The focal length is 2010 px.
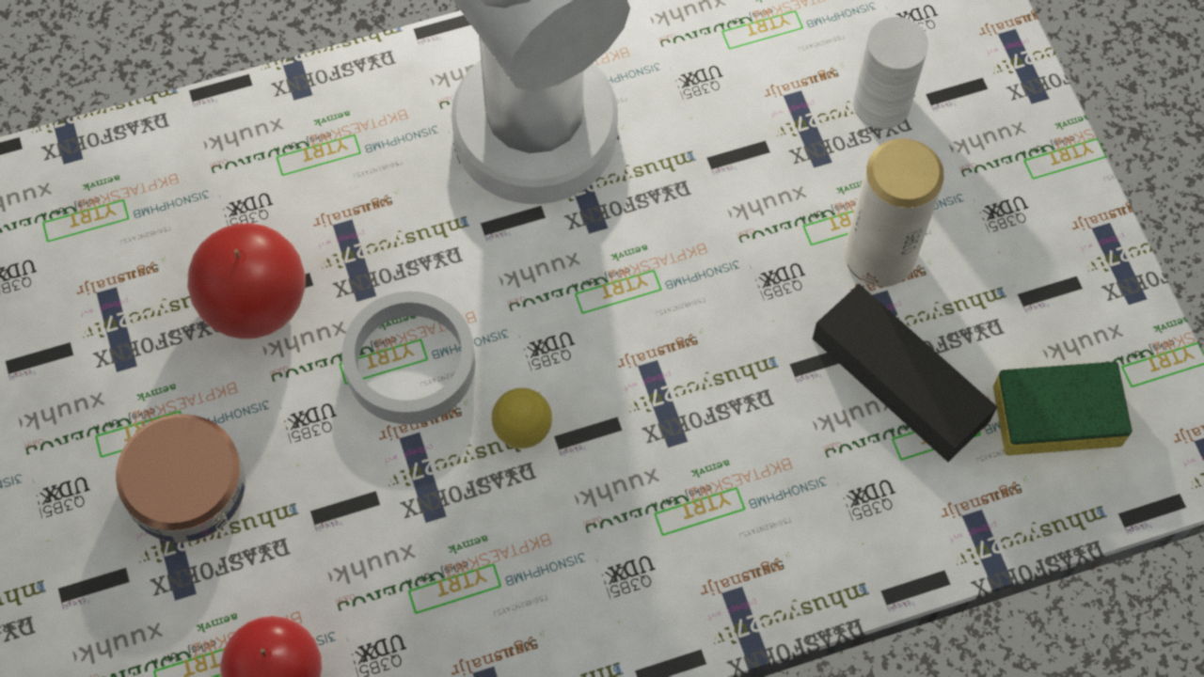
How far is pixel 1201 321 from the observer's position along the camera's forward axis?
2383 mm

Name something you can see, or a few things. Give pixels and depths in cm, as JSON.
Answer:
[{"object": "ball", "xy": [521, 417], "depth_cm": 138.6}, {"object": "cylinder", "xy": [890, 72], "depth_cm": 145.5}]

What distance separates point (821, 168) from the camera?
59.61 inches

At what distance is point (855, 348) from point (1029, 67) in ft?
0.965

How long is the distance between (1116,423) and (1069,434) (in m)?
0.035

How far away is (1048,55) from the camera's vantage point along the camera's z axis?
155.6cm

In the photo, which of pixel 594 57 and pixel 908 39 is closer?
pixel 594 57

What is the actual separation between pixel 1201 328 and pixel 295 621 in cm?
138.1

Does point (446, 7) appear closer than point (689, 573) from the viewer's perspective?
No

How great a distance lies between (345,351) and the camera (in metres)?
1.424

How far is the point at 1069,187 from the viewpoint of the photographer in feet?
4.952

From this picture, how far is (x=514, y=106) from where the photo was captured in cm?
142.1

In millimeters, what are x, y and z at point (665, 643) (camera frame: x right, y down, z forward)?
(43, 208, 1365)

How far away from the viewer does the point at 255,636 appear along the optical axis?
130.4cm

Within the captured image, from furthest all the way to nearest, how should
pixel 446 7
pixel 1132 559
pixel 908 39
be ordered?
pixel 446 7
pixel 1132 559
pixel 908 39

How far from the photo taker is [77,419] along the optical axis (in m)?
1.427

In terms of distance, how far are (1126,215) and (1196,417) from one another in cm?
16.5

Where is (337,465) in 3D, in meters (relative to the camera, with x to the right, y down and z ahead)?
(-0.187, 0.090, 1.414)
